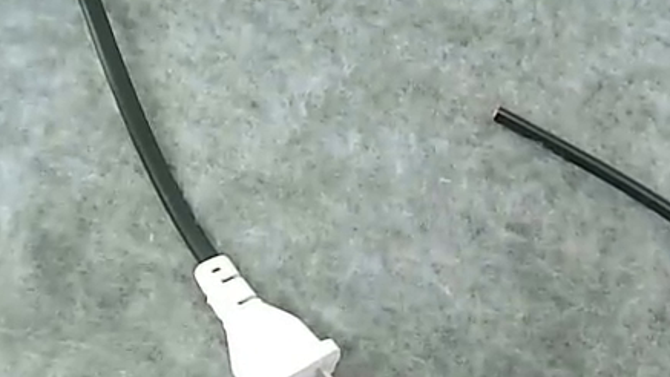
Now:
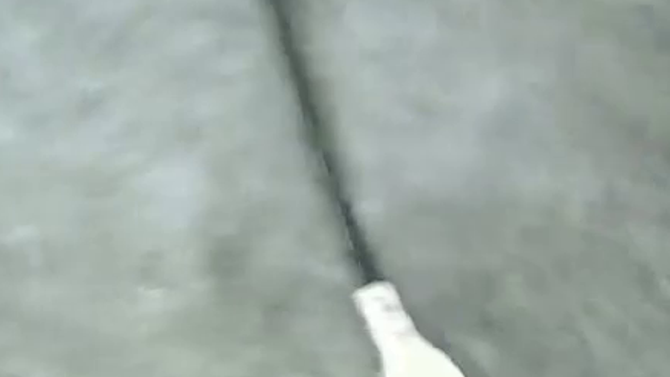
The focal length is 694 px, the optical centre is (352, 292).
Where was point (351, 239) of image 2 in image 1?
[182, 221]
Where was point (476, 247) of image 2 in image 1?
[309, 213]
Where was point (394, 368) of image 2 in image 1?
[234, 327]
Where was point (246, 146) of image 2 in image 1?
[69, 143]
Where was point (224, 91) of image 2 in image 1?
[45, 97]
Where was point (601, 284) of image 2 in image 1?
[436, 235]
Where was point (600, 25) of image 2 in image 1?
[392, 18]
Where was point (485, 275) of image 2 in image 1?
[321, 238]
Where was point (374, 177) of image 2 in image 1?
[200, 159]
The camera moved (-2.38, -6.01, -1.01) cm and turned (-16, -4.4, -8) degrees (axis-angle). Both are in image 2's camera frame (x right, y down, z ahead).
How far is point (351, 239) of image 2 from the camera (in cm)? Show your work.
Same point in image 1: (182, 221)
Lens distortion: small
Corrected for the turn = (182, 221) rotated by (16, 4.4, 8) degrees = (253, -4)
Shift in y = -4 − 239 = -243 px
Pixels from centre = -4 − 292 = -296 px
Depth = (focal length × move down − pixels from centre × move ahead) ÷ shift = (694 × (-6.01) − (-296) × (-1.01)) ÷ (-243) = (-4170.94 − 298.96) ÷ (-243) = -4469.9 ÷ (-243) = 18.4 cm
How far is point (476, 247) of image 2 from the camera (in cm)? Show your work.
Same point in image 1: (309, 213)
Lens distortion: small
Corrected for the turn = (309, 213) rotated by (16, 4.4, 8) degrees = (388, 3)
Shift in y = 3 − 247 = -244 px
Pixels from centre = 3 − 292 = -289 px
Depth = (focal length × move down − pixels from centre × move ahead) ÷ shift = (694 × (-6.01) − (-289) × (-1.01)) ÷ (-244) = (-4170.94 − 291.89) ÷ (-244) = -4462.83 ÷ (-244) = 18.3 cm
